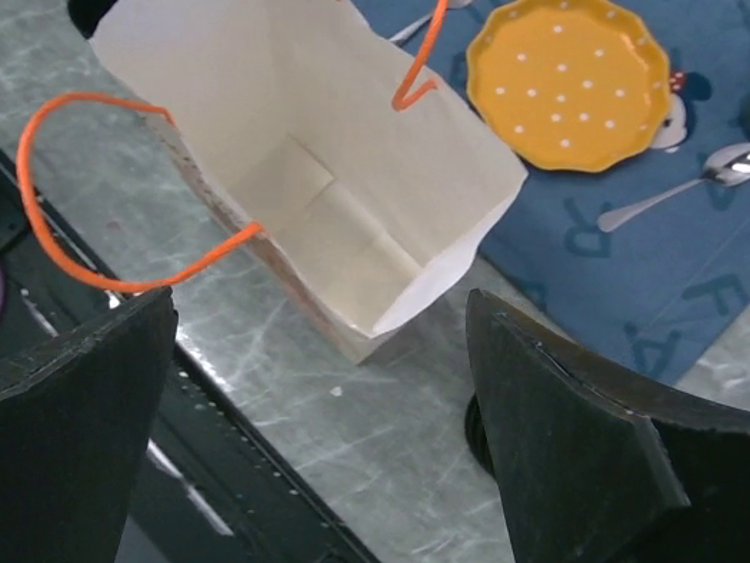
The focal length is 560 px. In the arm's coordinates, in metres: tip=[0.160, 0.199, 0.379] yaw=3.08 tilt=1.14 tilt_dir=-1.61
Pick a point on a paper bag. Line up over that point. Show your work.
Paper bag: at (325, 145)
Spot straight below the gripper: (352, 361)
Gap right in the image: about -0.024 m
Gap up in the image: about 0.193 m
Image right, in the arm's axes = (cos(yaw), sin(yaw)) = (cos(3.08), sin(3.08)) = (-0.998, 0.062)
Image up, in the arm's axes = (-sin(yaw), cos(yaw)) = (-0.062, -0.998)
Move = gap right * image right + gap up * image up = -0.024 * (-0.998, 0.062) + 0.193 * (-0.062, -0.998) = (0.012, -0.194) m
Target = tip + move = (0.160, 0.199) + (0.012, -0.194) = (0.172, 0.005) m
Length of the move = sqrt(0.012^2 + (-0.194)^2) = 0.194 m
Lined up before the move (within 0.02 m)? 0.194 >= 0.02, so no
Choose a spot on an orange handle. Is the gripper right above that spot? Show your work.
Orange handle: at (77, 272)
Spot straight below the gripper: (352, 361)
Gap right in the image: about -0.095 m
Gap up in the image: about 0.020 m
Image right, in the arm's axes = (cos(yaw), sin(yaw)) = (cos(3.08), sin(3.08)) = (-0.998, 0.062)
Image up, in the arm's axes = (-sin(yaw), cos(yaw)) = (-0.062, -0.998)
Move = gap right * image right + gap up * image up = -0.095 * (-0.998, 0.062) + 0.020 * (-0.062, -0.998) = (0.094, -0.026) m
Target = tip + move = (0.160, 0.199) + (0.094, -0.026) = (0.254, 0.173) m
Length of the move = sqrt(0.094^2 + (-0.026)^2) = 0.098 m
Lined up (within 0.02 m)? 0.098 >= 0.02, so no
